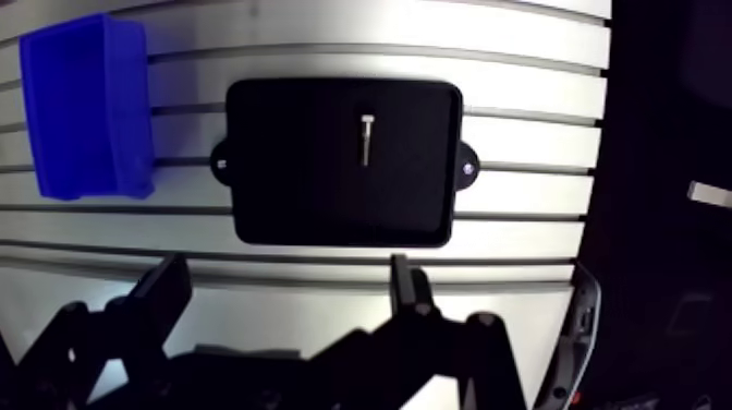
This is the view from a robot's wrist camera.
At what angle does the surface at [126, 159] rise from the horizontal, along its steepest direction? 86 deg
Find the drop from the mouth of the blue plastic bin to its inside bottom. 72mm
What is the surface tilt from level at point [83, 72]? 6 deg
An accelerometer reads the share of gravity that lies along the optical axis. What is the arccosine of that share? 18 deg
